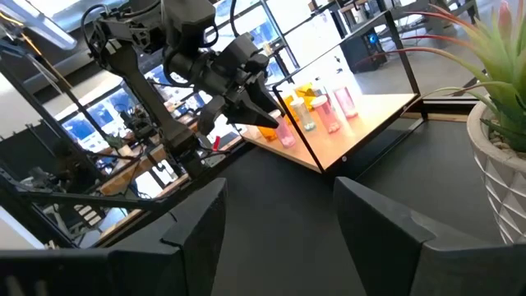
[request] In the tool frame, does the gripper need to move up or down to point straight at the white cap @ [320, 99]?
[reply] down
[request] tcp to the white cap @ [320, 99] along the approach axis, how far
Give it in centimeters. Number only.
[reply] 41.4
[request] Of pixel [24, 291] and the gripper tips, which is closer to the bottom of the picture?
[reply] pixel [24, 291]
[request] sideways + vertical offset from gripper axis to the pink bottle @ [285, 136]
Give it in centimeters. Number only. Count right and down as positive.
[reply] 3.6, 11.0
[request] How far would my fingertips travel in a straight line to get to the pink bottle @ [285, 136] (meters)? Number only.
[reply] 0.414
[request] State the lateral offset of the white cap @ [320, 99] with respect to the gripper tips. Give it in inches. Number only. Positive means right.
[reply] 4.0
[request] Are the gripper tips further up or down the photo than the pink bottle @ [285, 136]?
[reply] down
